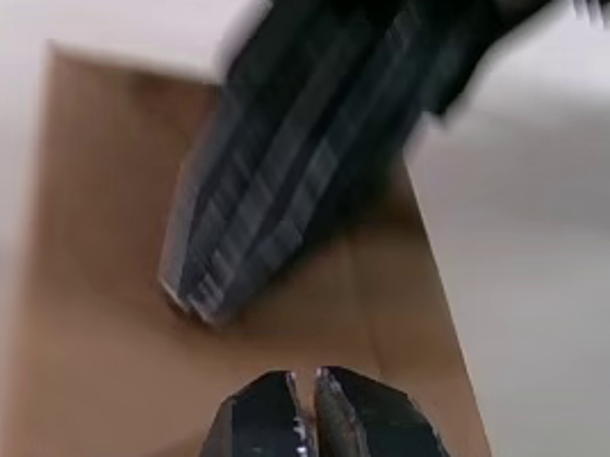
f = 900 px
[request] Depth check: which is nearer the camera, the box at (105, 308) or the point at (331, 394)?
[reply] I'd say the point at (331, 394).
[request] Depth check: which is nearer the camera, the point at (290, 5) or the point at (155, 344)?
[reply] I'd say the point at (155, 344).
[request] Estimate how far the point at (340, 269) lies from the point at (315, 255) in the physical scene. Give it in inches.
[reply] Roughly 0.2 inches.
